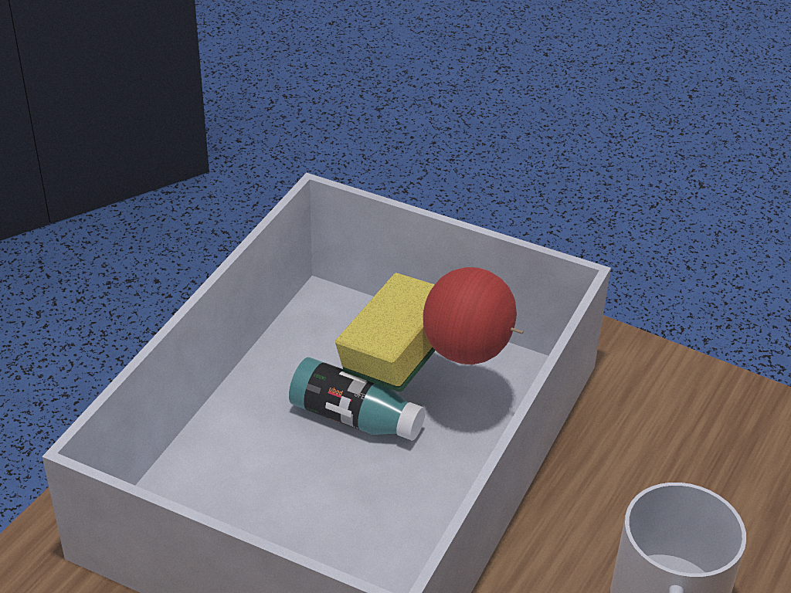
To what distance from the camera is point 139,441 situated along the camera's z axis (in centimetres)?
111.0

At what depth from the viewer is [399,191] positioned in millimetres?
2729

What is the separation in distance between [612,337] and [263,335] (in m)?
0.328

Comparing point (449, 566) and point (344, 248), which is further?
point (344, 248)

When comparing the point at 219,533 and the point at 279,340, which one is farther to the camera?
the point at 279,340

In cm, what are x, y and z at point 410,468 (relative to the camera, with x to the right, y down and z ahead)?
(1.3, 14.6, 114.8)

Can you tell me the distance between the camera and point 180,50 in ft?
8.372

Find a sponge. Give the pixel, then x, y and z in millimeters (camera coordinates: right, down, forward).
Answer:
(388, 335), at (-6, 33, 1141)

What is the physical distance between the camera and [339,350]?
1153mm

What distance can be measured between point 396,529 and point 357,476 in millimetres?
65

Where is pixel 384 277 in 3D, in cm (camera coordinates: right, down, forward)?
(-1.1, -1.8, 129.2)

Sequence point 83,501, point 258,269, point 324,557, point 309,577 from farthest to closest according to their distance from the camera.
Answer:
point 258,269 > point 324,557 > point 83,501 > point 309,577

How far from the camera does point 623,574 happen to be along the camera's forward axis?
1.012 m

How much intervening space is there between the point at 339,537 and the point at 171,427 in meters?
0.180

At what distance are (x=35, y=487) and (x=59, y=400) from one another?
0.191 meters

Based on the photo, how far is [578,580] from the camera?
106.8cm

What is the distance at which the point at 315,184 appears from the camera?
126.0cm

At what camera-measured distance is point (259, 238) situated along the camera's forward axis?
1.199m
